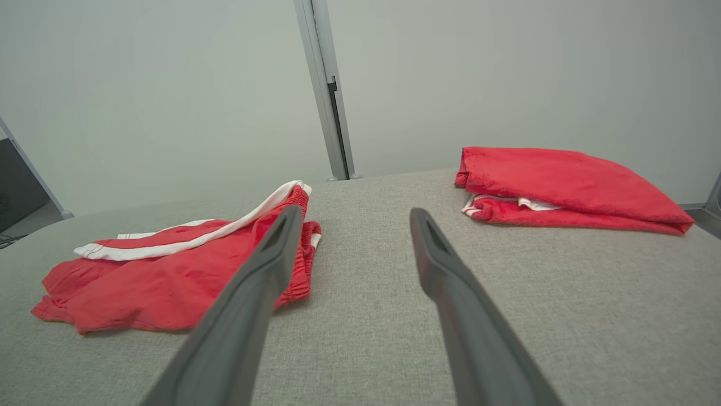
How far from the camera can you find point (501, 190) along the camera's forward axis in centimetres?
30.2

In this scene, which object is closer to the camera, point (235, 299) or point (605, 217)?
point (235, 299)

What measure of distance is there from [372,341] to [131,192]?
1000 millimetres

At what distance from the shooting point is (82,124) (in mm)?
770

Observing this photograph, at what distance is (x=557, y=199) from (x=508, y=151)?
0.124m

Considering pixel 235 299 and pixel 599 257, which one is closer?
pixel 235 299

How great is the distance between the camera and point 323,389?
0.177 meters

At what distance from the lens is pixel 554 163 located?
340mm

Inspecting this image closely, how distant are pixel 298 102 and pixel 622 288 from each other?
67.5 centimetres

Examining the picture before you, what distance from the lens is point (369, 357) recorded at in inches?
7.46

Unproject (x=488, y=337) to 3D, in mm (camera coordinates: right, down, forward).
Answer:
(29, 32, 62)

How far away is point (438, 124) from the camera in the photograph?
688 millimetres

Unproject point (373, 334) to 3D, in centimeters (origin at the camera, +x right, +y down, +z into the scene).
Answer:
(1.1, 10.1, 20.4)

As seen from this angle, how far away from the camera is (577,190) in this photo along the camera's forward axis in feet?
0.959

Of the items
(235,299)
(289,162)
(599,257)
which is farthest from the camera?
(289,162)

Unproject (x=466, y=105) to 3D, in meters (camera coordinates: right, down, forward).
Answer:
(0.257, -0.223, 0.659)

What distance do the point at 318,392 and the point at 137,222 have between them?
45.3 centimetres

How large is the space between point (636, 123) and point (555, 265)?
683 mm

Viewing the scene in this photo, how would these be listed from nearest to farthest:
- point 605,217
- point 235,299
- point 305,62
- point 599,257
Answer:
1. point 235,299
2. point 599,257
3. point 605,217
4. point 305,62

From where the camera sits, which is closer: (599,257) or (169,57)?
(599,257)

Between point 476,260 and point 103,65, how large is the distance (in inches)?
37.90

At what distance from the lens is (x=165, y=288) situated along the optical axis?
0.247 m

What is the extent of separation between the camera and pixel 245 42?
2.079 feet
